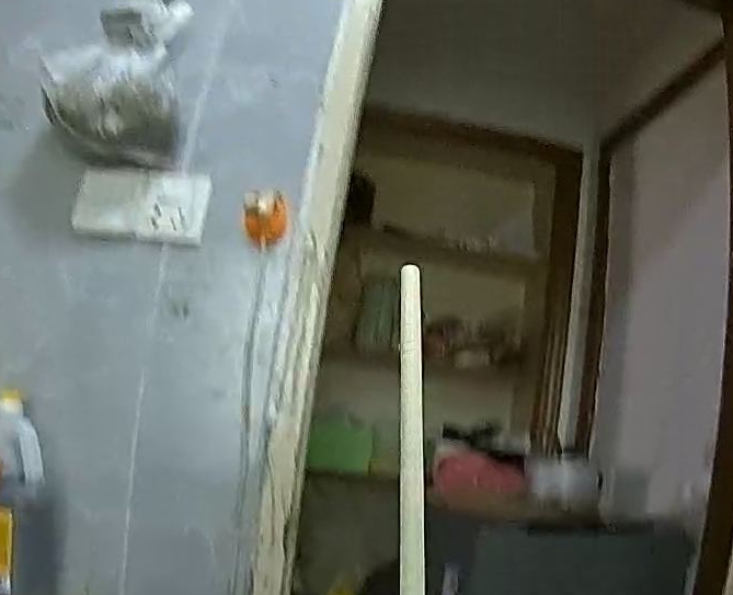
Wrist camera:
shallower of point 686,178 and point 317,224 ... Point 317,224.
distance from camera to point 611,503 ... 1.7 meters.
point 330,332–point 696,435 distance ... 1.2 meters.
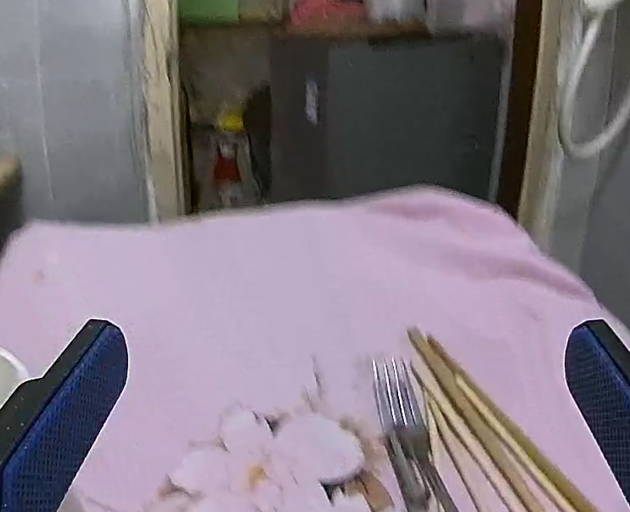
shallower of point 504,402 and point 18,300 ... Point 504,402.
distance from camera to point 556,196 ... 1.0 meters.
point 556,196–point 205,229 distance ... 0.8 meters.
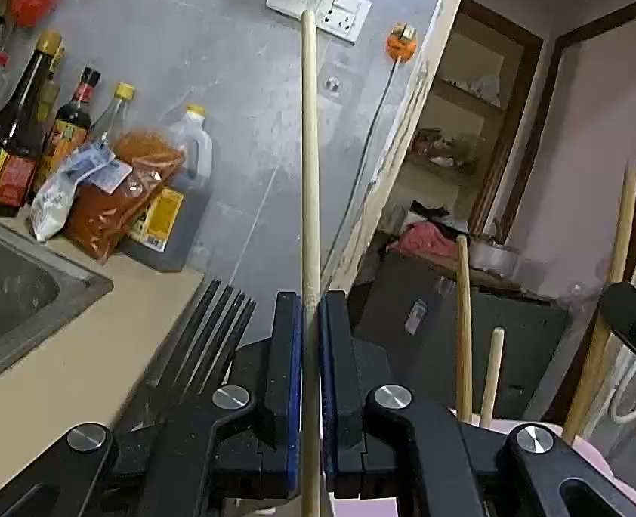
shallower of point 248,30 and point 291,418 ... Point 291,418.
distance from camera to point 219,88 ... 0.7 meters.
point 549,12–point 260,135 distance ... 2.0 meters.
